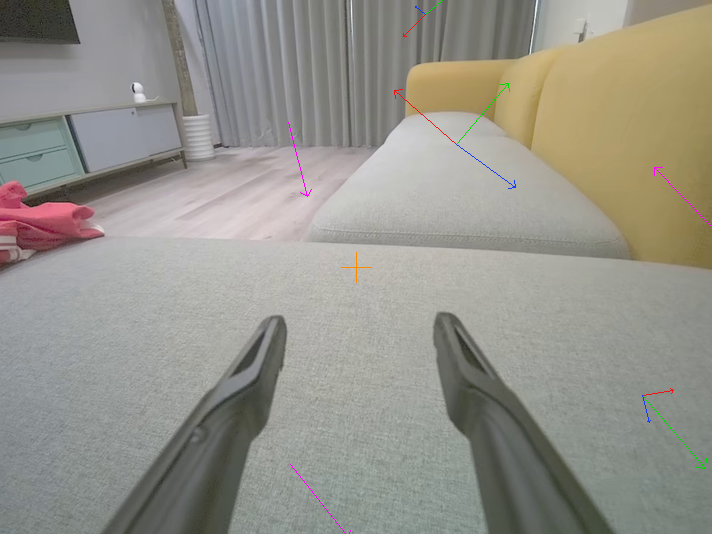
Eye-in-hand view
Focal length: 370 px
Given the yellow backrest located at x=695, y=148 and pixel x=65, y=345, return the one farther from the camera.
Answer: yellow backrest located at x=695, y=148
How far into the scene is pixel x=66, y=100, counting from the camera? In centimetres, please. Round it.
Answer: 235
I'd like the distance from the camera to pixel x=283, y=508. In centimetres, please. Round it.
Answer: 17
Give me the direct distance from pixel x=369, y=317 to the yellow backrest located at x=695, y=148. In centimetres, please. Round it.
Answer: 53
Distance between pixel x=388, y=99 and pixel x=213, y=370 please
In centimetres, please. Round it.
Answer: 370
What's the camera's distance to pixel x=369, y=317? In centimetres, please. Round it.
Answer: 29
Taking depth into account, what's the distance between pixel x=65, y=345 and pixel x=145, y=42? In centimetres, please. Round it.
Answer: 350
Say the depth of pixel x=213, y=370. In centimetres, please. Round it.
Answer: 25
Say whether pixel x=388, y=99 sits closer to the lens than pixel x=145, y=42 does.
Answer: No
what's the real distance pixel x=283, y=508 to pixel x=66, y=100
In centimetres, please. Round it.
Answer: 308
